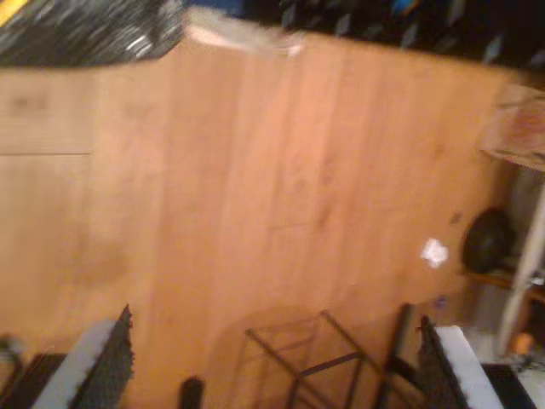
Input: What's the length of the vector from the white scrap @ x=434, y=250 to the spot at pixel x=260, y=210, in inches?
Output: 13
